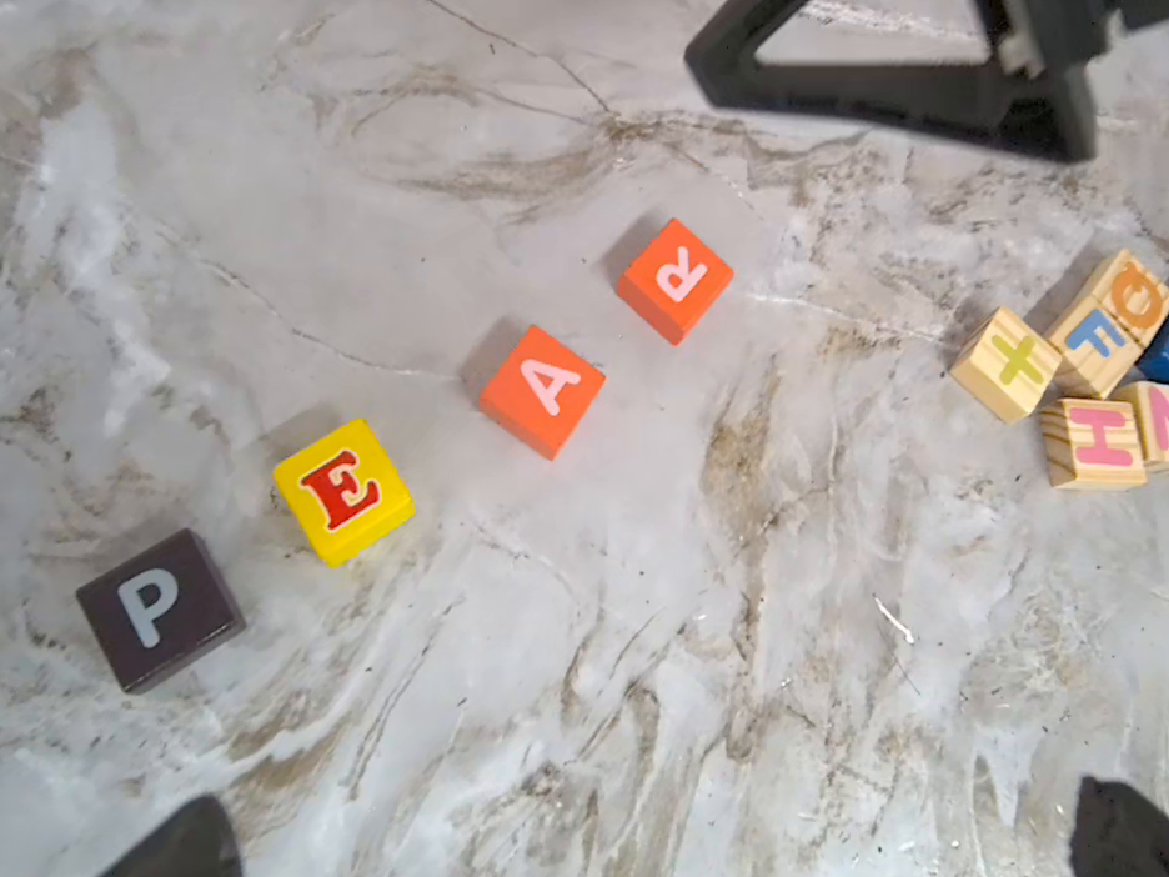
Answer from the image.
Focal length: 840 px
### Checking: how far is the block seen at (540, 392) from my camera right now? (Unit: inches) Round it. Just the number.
10

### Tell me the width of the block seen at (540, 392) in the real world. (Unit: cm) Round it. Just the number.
3

